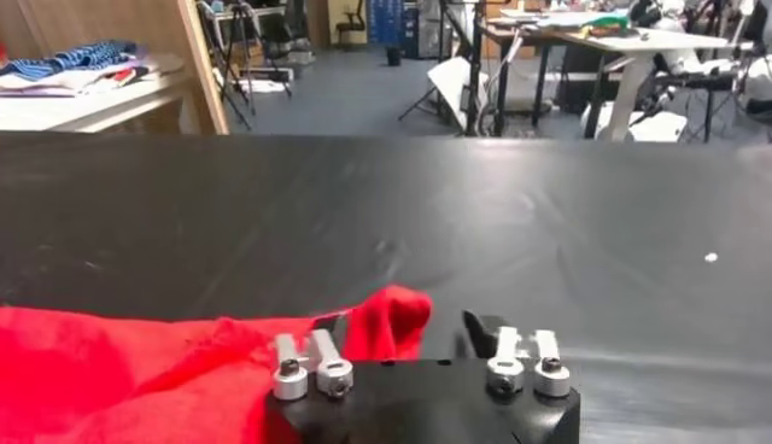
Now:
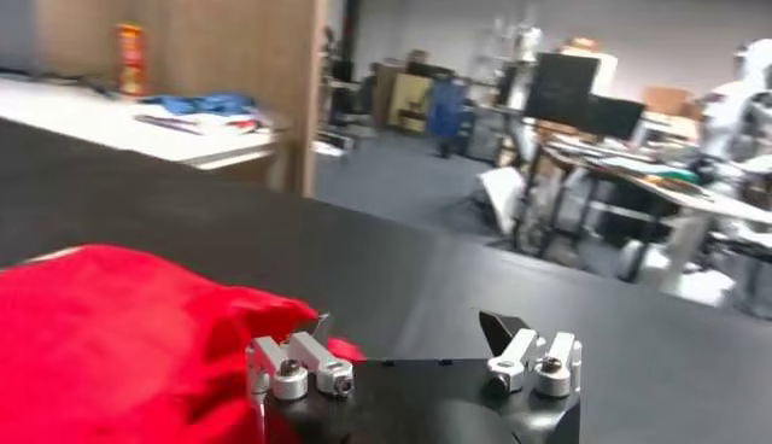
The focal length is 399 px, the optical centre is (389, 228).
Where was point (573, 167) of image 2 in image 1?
[512, 39]
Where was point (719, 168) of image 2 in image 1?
[663, 3]
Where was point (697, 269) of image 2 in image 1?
[647, 115]
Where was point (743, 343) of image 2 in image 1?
[622, 167]
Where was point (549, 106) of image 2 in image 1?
out of view
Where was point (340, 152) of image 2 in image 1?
[284, 86]
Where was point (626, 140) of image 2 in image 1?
out of view
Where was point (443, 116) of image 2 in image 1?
[385, 20]
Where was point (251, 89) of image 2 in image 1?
[136, 35]
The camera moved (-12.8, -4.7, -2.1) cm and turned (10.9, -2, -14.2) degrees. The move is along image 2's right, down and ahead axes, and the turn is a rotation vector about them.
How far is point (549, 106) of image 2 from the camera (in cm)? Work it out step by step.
Match in image 1: out of view, so can't triangulate
Depth ≈ 196.4 cm
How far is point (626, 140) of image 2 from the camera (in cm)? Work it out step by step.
Match in image 1: out of view, so can't triangulate
Depth ≈ 341.4 cm
